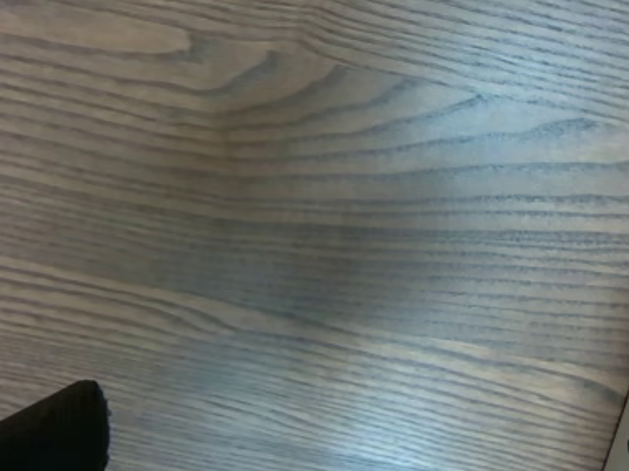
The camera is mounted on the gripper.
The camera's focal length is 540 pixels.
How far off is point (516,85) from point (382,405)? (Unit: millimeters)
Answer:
about 170 mm
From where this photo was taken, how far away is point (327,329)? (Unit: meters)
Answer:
about 0.269 m
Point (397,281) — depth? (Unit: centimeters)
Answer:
about 25.9 cm
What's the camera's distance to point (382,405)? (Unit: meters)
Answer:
about 0.275 m
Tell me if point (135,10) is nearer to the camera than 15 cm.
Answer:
no
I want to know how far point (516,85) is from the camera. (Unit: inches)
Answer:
about 9.1 in
